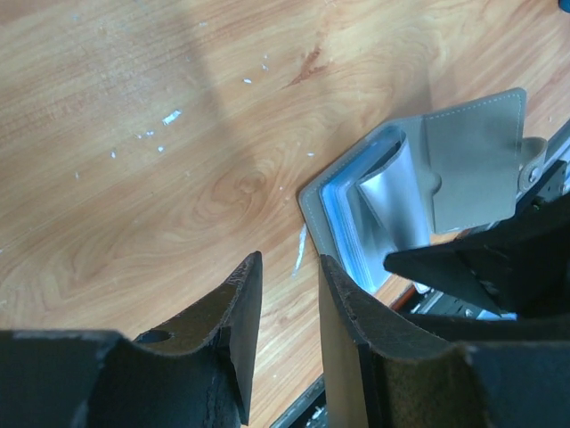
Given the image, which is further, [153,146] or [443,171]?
[443,171]

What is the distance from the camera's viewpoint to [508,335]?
5.66 inches

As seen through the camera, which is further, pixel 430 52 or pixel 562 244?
pixel 430 52

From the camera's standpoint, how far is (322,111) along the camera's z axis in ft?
0.666

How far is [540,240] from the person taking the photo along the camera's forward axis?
0.165 metres

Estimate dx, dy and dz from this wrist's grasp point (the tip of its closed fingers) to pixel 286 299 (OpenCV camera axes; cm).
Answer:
(-0.1, 3.2, 8.0)

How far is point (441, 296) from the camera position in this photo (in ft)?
1.215

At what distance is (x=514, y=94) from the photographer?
0.723 feet

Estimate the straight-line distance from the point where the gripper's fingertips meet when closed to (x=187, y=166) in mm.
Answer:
61

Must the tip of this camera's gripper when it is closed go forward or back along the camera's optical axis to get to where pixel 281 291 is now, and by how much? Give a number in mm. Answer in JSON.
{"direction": "forward", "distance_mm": 76}

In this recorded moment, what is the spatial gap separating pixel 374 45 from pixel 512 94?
0.087 meters

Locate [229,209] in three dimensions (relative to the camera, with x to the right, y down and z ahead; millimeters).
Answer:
(-26, -2, 185)

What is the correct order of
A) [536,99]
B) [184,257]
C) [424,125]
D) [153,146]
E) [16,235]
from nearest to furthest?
[16,235]
[153,146]
[184,257]
[424,125]
[536,99]

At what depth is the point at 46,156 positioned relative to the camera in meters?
0.132

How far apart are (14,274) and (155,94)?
0.268ft

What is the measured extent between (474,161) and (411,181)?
48mm

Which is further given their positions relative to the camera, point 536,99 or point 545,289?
point 536,99

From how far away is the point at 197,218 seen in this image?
6.91 inches

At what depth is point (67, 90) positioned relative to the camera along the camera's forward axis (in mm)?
130

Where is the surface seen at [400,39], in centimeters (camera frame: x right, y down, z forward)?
(6.8, -10.2, 22.4)

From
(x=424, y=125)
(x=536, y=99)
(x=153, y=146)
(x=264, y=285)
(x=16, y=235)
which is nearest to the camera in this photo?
(x=16, y=235)

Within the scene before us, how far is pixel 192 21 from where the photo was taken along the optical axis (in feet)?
0.487

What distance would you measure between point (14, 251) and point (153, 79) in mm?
78

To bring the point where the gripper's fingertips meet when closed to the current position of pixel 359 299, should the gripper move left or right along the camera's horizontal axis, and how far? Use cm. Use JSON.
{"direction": "right", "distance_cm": 1.7}

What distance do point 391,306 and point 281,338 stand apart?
0.427 feet

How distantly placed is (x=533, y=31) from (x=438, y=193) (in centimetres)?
19.1

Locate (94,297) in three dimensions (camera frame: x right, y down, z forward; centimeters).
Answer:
(-7.7, 3.4, 15.7)
